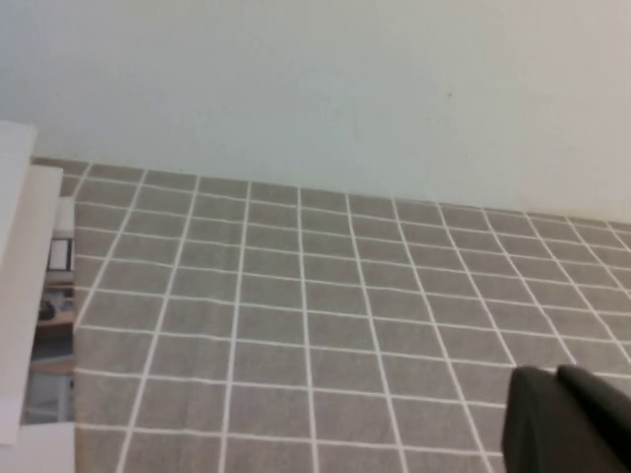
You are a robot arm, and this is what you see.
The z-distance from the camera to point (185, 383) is 13.7 in.
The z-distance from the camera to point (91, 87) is 20.7 in.
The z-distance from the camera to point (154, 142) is 22.0 in.
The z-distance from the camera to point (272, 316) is 16.4 in.
